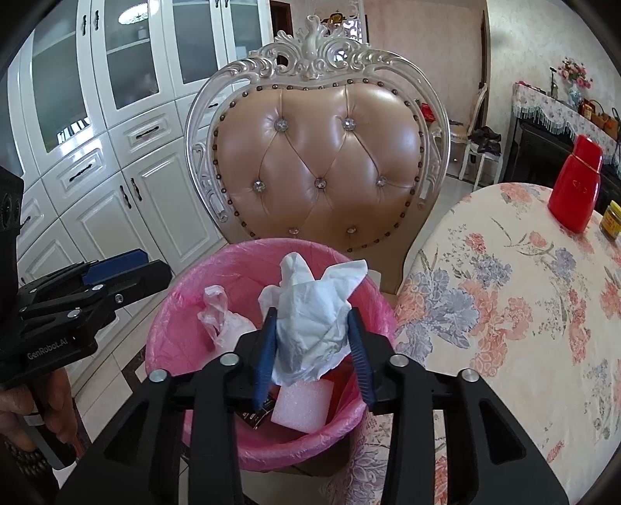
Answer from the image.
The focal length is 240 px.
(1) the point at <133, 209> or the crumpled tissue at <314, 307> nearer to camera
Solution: The crumpled tissue at <314, 307>
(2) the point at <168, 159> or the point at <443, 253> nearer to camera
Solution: The point at <443, 253>
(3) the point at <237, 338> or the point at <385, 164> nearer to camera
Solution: The point at <237, 338>
